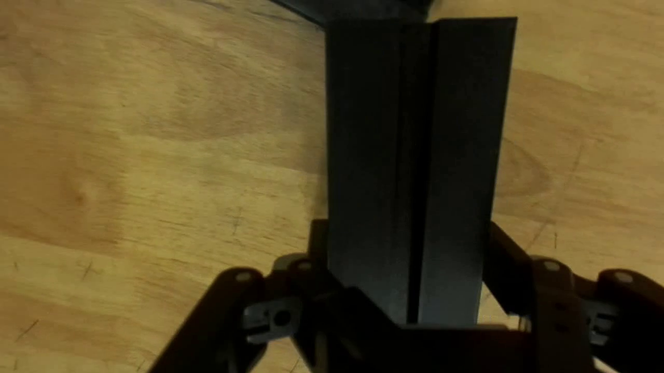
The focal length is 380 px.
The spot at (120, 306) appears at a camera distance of 0.241 m.
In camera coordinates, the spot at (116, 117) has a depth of 0.209 m.
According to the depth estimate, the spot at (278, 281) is 0.121 m from the camera.
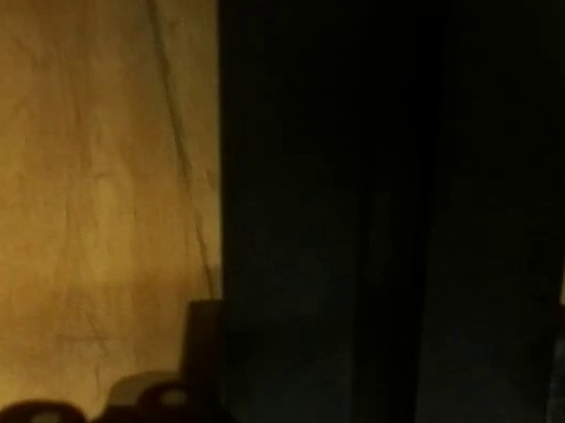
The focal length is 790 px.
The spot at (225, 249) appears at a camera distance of 0.153 m.
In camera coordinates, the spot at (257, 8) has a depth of 0.138 m.
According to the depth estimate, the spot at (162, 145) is 0.179 m from the camera.
